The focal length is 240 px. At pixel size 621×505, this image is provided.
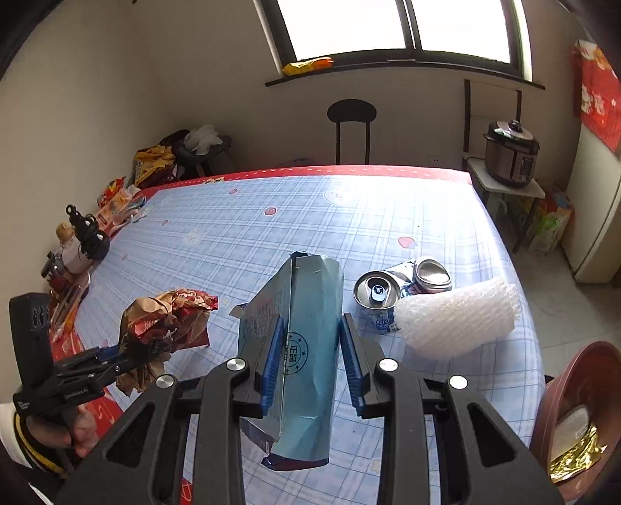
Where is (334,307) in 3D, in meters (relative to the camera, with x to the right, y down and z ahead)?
(0.012, 0.024, 0.114)

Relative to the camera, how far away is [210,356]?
28.3cm

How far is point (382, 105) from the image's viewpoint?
39.86 inches

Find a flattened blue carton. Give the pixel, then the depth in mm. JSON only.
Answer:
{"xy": [307, 350], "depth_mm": 107}

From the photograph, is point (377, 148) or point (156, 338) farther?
point (377, 148)

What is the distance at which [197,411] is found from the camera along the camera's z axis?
6.5cm

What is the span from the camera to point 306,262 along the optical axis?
12.7 cm

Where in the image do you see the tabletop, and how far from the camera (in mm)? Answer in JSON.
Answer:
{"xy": [272, 217], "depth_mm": 456}

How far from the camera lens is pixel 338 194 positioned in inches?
17.91

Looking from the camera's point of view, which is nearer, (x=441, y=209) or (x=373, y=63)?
(x=441, y=209)

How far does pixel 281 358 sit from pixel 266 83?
136.6cm

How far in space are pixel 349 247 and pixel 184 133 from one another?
145.4 cm

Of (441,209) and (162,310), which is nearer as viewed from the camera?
(162,310)

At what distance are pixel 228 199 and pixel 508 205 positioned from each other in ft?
5.062

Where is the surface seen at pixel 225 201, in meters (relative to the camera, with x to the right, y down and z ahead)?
(-0.210, -0.142, 0.561)

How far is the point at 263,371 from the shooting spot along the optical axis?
0.076 m

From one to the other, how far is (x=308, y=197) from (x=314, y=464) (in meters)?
0.446

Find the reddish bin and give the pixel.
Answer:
(563, 389)

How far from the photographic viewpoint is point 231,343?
0.290 meters

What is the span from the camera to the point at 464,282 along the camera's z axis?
10.09 inches
